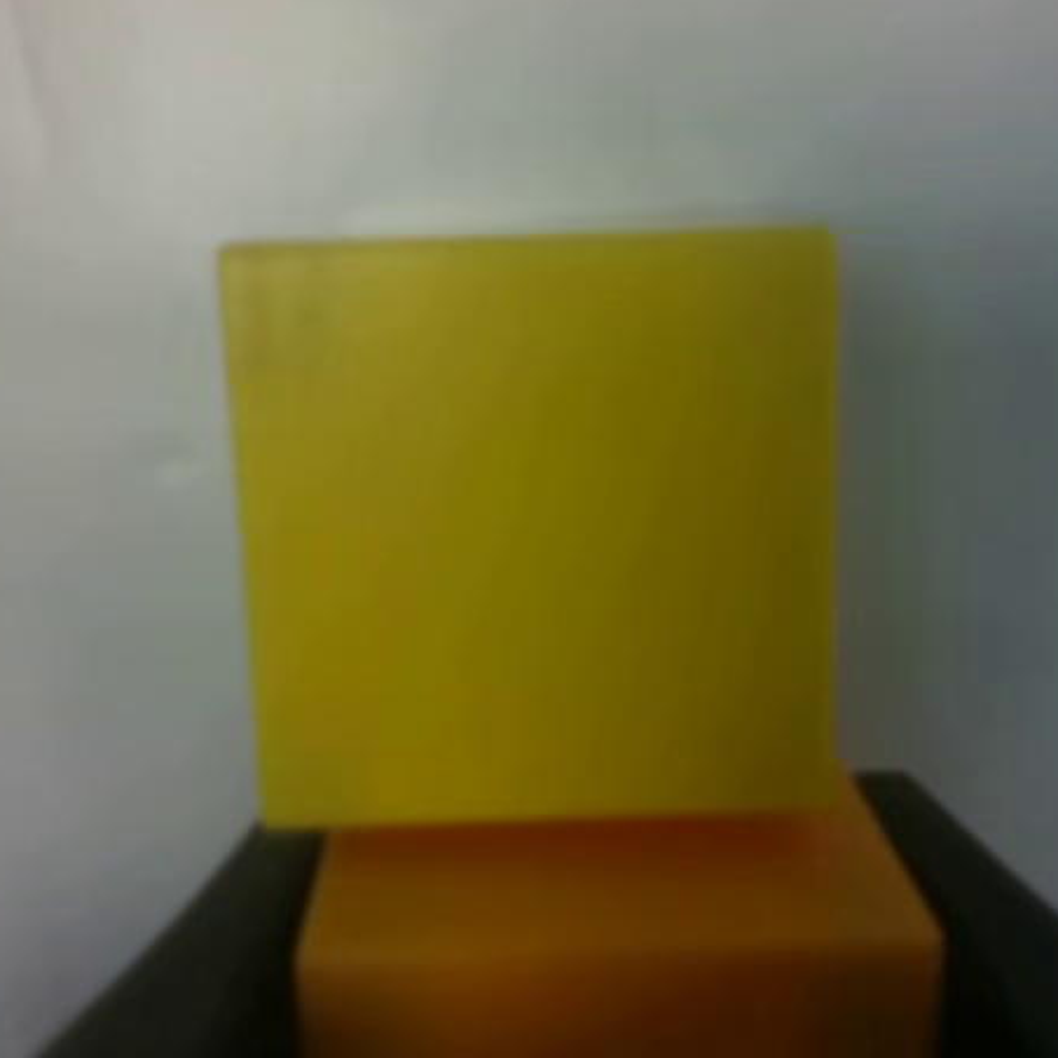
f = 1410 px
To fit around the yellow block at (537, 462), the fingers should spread four centimetres.
